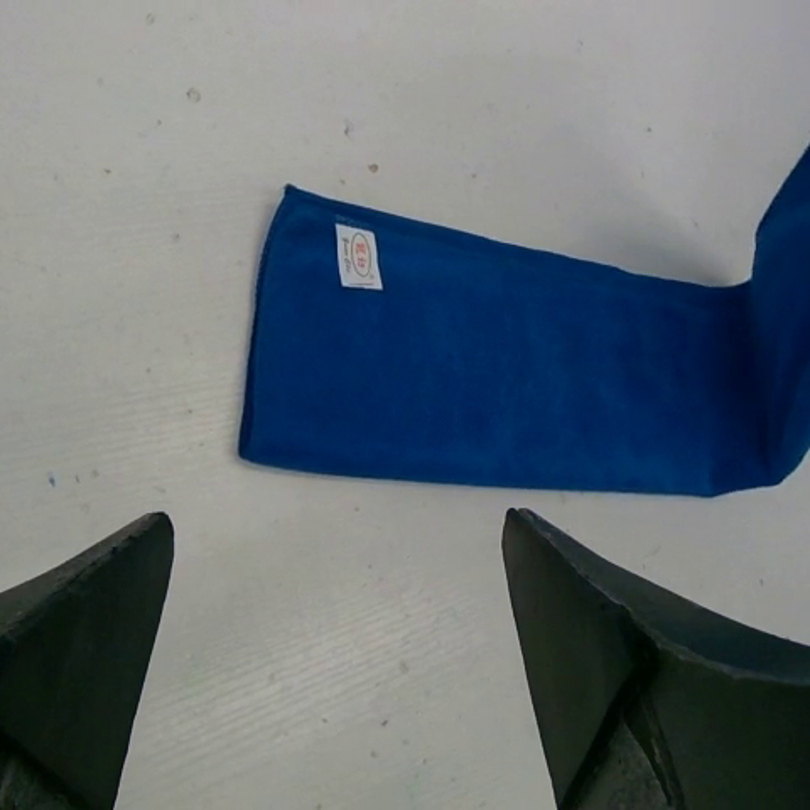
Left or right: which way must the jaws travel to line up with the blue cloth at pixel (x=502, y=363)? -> Right
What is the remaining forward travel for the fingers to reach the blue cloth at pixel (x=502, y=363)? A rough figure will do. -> 21 centimetres
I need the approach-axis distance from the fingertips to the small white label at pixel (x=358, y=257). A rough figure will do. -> 23 centimetres
